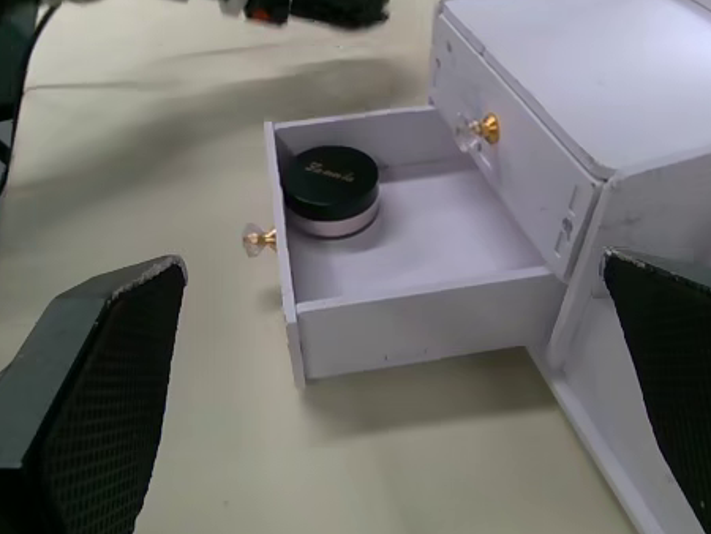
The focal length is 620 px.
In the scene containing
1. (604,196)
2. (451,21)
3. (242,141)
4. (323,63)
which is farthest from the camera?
(323,63)

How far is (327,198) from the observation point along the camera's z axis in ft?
1.083

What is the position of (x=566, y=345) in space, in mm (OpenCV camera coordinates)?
(93, 34, 277)

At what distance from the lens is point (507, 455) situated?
0.901 feet

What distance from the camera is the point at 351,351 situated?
27.8cm

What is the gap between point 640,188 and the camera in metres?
0.218

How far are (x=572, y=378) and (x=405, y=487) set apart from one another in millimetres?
88

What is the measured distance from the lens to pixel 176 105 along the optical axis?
465mm

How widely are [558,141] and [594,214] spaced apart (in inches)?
1.35

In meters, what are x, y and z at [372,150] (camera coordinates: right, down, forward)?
(0.011, -0.071, 0.374)

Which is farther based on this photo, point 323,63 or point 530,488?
point 323,63

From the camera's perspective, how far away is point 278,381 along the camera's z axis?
0.983 feet

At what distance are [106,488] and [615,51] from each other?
0.952ft

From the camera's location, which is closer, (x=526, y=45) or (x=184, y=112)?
(x=526, y=45)

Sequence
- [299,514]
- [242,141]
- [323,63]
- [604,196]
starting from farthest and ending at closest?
[323,63] → [242,141] → [299,514] → [604,196]

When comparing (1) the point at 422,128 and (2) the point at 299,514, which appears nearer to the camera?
(2) the point at 299,514

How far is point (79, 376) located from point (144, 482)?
2.8 cm

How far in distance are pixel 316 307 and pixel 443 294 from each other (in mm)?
53

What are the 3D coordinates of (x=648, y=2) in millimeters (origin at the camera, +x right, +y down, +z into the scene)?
(159, -143, 325)

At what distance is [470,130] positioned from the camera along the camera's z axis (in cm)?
28.7

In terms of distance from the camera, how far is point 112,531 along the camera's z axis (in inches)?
2.89

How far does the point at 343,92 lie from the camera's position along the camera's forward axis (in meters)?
0.478

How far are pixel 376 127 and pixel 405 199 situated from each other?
0.152 ft
